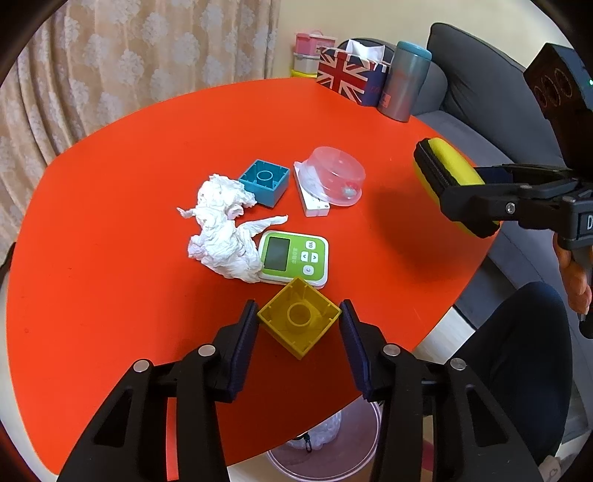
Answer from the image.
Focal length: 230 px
[request] Give an estimate of the distance between point x=167, y=167 and the blue block near x=264, y=182. (in centimetres)
[reply] 12
[request] Let me know whether the crumpled white tissue near x=222, y=230 is farther from the camera than 20 cm. True or false?
[reply] False
[request] How far does the camera sit from the green timer near x=294, y=260? (in centimetres)
[reply] 15
[request] Is the flag-pattern tissue box near x=346, y=76 at a shallower depth than point x=412, y=235? True or false?
[reply] False
[request] Which has the larger depth value, the yellow block near x=299, y=323 or the orange table near x=111, y=208?
[reply] orange table
[request] the depth at the white flat box near x=311, y=200? (in centimetres)
[reply] 18
[request] For the log: distance between the flag-pattern tissue box near x=346, y=76 and the grey bottle near x=404, y=82? (in centimetres)
[reply] 12
[request] Depth of point x=408, y=260 from the viewer? (in centimetres)
[reply] 17
